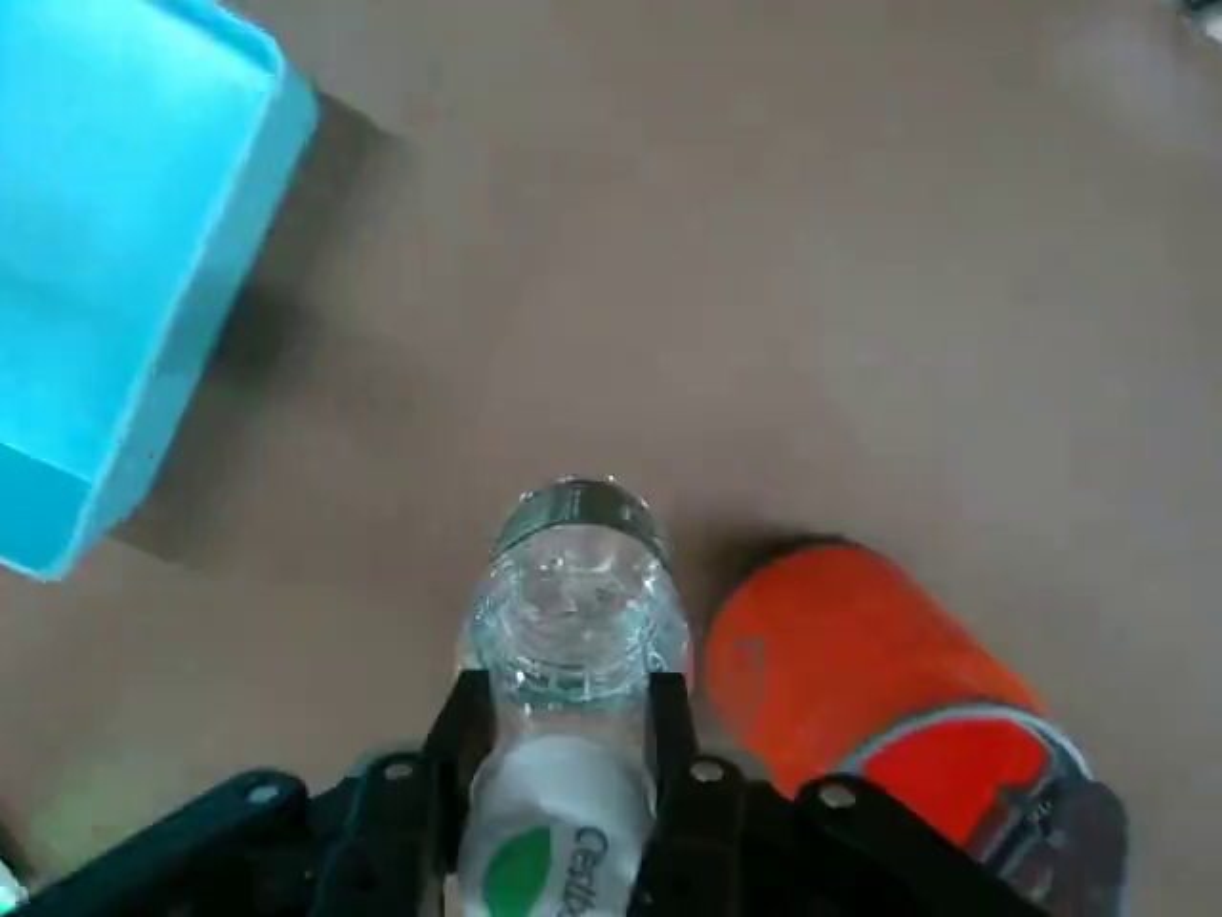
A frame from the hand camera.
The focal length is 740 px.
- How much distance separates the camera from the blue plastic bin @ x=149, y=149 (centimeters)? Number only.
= 44.5
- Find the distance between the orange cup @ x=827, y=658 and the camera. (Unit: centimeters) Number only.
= 43.4
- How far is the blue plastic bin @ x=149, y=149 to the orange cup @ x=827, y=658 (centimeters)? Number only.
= 50.9
